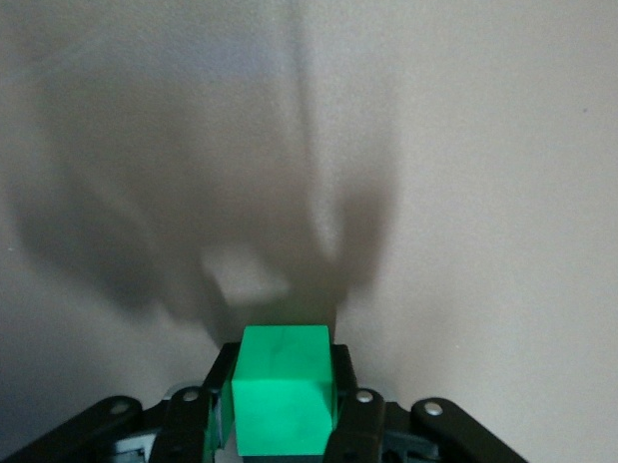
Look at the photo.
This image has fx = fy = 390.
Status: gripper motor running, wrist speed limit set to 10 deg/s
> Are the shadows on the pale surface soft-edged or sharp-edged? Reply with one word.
Soft
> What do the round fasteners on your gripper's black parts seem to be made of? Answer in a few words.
Shiny metal
> distance camera the spot at pixel (229, 214)
I'd estimate 13.4 cm.
> How far back from the lens is the spot at pixel (349, 423)?
Depth: 9.9 cm.
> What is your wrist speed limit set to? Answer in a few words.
10 deg/s
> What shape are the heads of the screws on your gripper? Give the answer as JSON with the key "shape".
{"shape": "round"}
> what is distance of the green cube at pixel (285, 390) to the camera
Its depth is about 12.9 cm.
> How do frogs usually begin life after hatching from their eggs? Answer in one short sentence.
Most frogs begin life as tadpoles that swim in water.
